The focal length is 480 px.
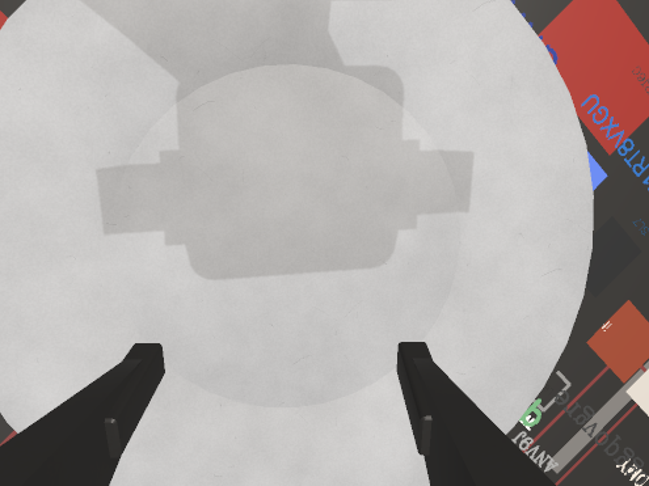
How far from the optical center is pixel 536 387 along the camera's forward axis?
20.3 cm

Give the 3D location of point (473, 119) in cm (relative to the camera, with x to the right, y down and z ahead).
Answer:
(5.9, -4.8, 18.4)

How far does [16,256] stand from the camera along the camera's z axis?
0.550ft

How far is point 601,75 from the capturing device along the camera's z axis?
0.198 metres

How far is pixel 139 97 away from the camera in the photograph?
0.168 m

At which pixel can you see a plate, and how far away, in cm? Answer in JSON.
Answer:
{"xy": [265, 202], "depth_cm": 18.4}

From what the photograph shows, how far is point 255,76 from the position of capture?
0.175 m

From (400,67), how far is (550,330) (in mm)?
124

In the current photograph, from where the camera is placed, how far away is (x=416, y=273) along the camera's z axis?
0.652 feet

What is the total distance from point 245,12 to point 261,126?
4.0 cm

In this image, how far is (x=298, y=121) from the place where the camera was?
0.180 meters

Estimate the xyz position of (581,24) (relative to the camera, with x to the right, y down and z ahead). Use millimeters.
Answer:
(106, -90, 192)

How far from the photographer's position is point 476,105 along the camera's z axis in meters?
0.182
